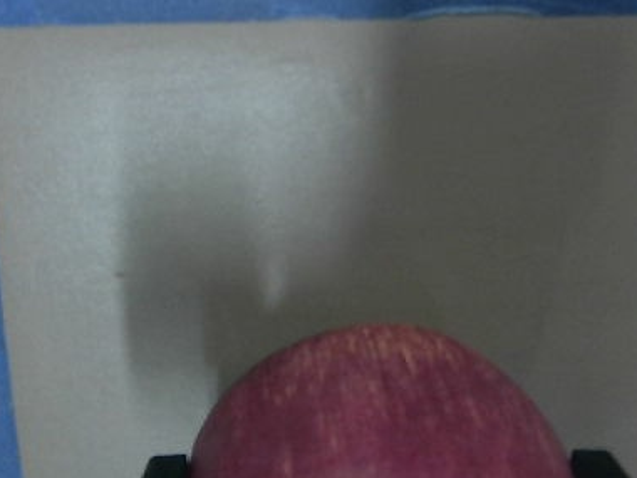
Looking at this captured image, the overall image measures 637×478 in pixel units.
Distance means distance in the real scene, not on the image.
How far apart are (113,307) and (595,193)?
108mm

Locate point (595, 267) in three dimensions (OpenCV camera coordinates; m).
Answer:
(0.061, 0.006, 0.171)

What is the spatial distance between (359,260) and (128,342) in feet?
0.18

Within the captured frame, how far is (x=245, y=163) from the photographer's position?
163 mm

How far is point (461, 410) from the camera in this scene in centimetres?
13.1

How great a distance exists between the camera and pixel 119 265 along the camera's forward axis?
0.557ft

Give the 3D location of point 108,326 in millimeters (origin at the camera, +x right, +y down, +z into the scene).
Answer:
(-47, 19, 174)

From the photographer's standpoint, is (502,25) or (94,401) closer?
(502,25)

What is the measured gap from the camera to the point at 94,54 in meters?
0.16

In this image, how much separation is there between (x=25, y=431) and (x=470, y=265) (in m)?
0.11

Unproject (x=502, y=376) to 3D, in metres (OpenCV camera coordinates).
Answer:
(0.035, 0.026, 0.151)

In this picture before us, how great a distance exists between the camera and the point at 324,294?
172 millimetres

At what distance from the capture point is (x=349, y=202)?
0.544ft

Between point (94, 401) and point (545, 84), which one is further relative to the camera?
point (94, 401)

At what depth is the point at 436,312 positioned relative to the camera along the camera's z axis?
174 mm

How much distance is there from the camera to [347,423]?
0.417ft

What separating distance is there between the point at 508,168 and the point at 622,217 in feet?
0.09

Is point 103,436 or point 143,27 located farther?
point 103,436

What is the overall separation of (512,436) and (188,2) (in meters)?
0.10

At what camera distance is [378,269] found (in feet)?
0.56

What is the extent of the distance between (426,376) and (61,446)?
94 millimetres
